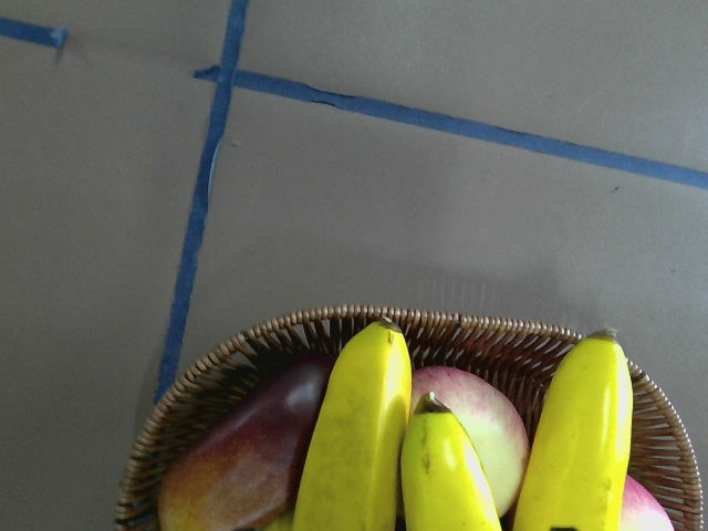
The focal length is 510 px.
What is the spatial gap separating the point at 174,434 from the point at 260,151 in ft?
0.527

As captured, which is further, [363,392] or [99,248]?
[99,248]

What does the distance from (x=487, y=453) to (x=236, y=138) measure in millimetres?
212

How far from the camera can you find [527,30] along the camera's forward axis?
307 mm

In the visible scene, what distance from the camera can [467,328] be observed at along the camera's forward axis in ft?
0.867

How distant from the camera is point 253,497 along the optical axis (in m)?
0.233

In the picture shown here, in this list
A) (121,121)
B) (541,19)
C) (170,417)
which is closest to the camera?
(170,417)

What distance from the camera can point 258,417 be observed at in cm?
23.9

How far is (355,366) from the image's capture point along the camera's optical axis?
0.227m

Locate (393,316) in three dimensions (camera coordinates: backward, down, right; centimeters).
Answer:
(-25.8, 2.7, 1.9)

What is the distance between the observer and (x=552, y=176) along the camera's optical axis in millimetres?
313

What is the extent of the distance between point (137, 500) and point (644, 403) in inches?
10.76

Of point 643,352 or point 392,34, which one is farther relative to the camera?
point 643,352

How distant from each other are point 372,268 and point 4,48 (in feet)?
0.779

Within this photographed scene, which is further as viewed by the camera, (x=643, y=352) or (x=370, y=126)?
(x=643, y=352)

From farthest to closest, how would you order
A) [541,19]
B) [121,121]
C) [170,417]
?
[541,19] → [121,121] → [170,417]

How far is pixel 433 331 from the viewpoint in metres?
0.272

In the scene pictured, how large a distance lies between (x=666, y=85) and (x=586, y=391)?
0.210 m

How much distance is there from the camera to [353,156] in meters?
0.300

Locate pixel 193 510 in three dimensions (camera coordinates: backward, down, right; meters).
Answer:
(-0.234, 0.113, -0.074)

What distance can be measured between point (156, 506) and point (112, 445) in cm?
5.5

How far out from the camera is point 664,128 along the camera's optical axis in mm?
318

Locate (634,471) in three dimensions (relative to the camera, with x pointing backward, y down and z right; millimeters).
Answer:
(-301, 123, 165)
